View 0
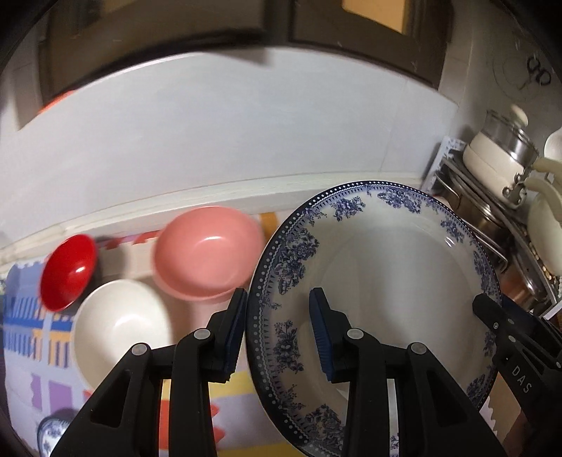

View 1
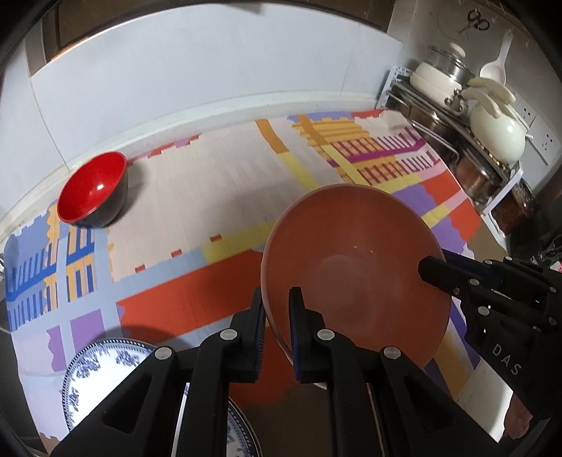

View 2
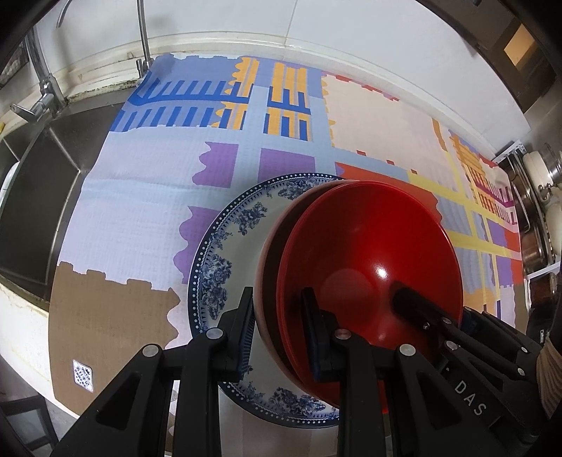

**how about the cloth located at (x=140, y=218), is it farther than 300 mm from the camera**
No.

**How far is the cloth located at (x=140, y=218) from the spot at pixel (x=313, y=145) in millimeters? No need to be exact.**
Around 207 mm.

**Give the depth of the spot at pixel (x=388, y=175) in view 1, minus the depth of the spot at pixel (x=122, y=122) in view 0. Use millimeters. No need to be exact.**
165 mm.

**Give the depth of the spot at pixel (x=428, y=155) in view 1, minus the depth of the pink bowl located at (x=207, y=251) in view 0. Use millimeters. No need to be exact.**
141 mm.

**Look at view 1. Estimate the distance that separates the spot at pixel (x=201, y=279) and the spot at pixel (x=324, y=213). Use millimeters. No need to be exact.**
Around 145 mm.

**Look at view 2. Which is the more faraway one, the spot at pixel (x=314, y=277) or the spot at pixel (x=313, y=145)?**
The spot at pixel (x=313, y=145).

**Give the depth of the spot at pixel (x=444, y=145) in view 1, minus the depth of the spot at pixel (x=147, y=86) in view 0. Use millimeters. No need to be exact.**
196 mm.

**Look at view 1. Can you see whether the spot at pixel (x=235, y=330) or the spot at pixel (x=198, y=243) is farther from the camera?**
The spot at pixel (x=198, y=243).

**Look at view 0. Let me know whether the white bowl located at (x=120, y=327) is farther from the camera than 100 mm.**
Yes.

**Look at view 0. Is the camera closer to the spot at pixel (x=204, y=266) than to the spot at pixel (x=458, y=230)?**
No.

